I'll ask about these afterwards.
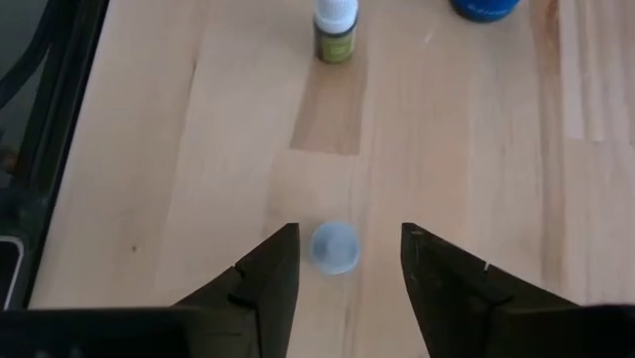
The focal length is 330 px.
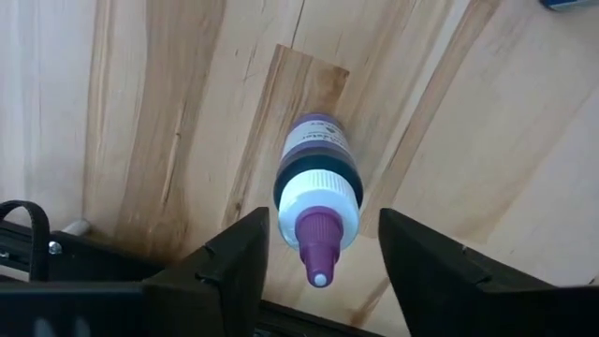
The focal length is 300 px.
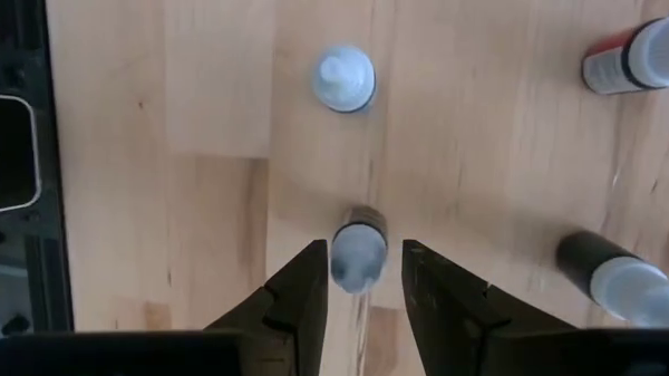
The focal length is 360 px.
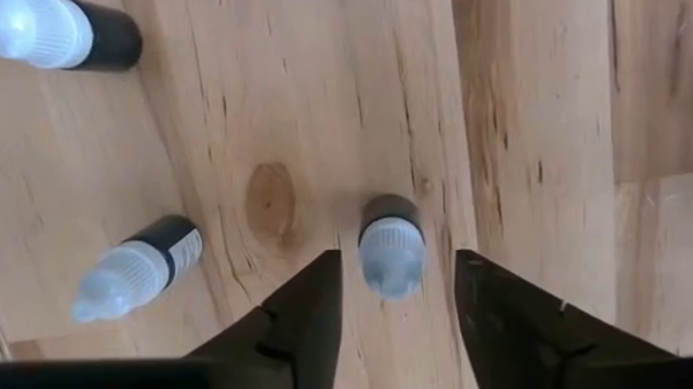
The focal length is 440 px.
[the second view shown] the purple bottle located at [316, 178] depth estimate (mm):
100
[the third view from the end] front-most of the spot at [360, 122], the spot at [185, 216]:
spot at [360, 122]
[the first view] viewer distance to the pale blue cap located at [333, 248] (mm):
135
